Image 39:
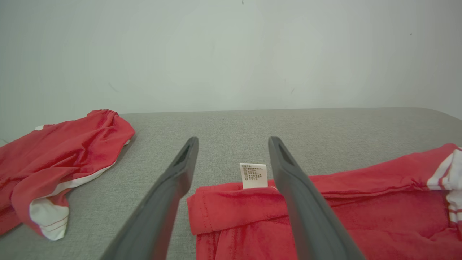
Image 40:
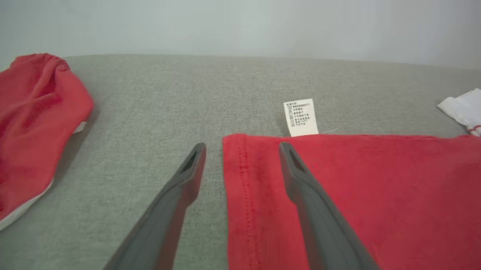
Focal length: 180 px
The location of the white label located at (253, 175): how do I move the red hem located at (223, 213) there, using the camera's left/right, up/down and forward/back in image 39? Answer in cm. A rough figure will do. Right by 3 centimeters, then up by 3 centimeters, then forward by 1 centimeter
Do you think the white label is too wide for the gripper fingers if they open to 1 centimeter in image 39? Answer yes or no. Yes
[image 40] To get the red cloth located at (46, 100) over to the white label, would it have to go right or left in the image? Right
